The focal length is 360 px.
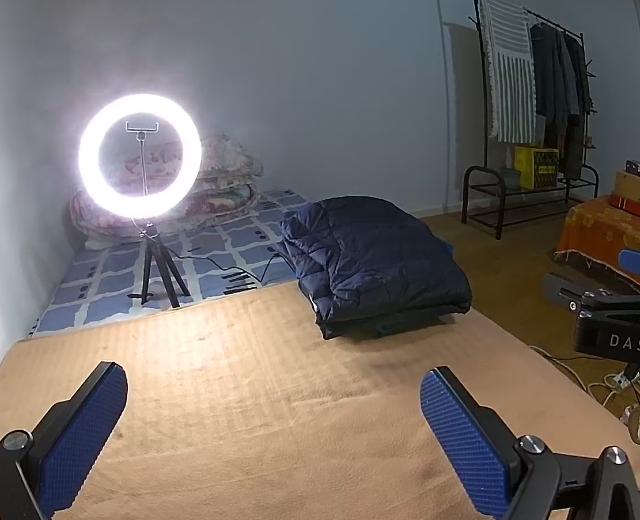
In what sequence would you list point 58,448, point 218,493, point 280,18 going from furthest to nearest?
point 280,18 > point 218,493 > point 58,448

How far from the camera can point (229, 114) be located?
162.2 cm

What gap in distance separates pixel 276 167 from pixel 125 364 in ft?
4.724

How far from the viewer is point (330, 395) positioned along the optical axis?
19.57 inches

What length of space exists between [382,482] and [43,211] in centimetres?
110.4

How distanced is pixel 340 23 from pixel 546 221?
1925mm

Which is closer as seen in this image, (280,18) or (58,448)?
(58,448)

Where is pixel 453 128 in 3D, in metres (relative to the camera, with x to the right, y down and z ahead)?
(0.919, -0.873, 2.186)

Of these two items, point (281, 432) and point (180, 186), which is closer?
point (281, 432)

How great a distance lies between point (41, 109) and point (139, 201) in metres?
0.704

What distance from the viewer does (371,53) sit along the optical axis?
1798mm

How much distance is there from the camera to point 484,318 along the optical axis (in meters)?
0.651

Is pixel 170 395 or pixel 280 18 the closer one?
pixel 170 395

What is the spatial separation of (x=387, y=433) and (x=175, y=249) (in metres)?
0.910

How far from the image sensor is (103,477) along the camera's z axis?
331 millimetres

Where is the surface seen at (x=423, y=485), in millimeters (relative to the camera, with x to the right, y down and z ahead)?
(132, 259, 346)

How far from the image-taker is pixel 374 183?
2086 millimetres

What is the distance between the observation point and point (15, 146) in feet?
2.181

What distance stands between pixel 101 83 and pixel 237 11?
0.759 metres

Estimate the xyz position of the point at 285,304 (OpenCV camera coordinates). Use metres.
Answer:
(-0.071, 0.093, 0.739)

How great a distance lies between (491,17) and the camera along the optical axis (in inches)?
62.80

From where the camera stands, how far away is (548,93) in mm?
1781

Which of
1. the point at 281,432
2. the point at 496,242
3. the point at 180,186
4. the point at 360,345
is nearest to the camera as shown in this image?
the point at 281,432
